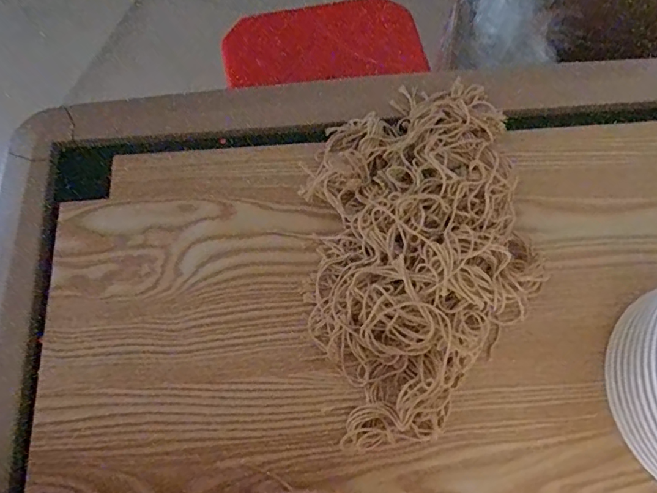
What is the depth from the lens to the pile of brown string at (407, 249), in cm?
35.5
